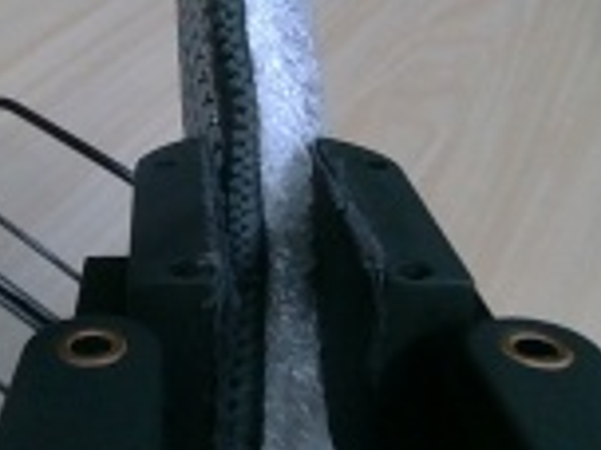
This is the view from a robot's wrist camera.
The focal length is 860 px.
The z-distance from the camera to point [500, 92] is 14.6 inches.
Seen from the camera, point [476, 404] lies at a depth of 2.9 inches.
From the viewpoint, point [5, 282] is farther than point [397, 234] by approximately 6.4 inches.
